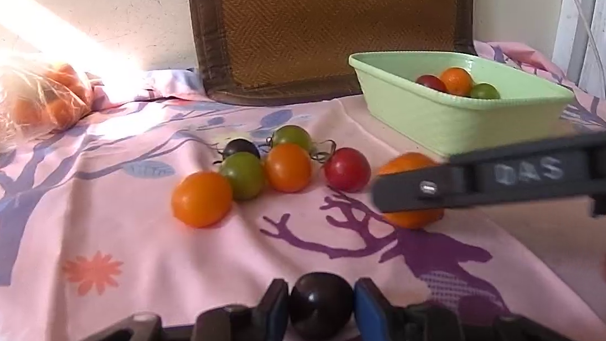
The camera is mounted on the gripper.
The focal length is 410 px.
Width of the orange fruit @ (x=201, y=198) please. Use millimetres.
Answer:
34 millimetres
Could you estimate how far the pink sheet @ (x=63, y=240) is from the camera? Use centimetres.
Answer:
19.3 centimetres
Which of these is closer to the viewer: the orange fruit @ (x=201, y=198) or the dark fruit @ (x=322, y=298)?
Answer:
the dark fruit
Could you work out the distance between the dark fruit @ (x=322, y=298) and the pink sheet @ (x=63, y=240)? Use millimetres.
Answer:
153 millimetres
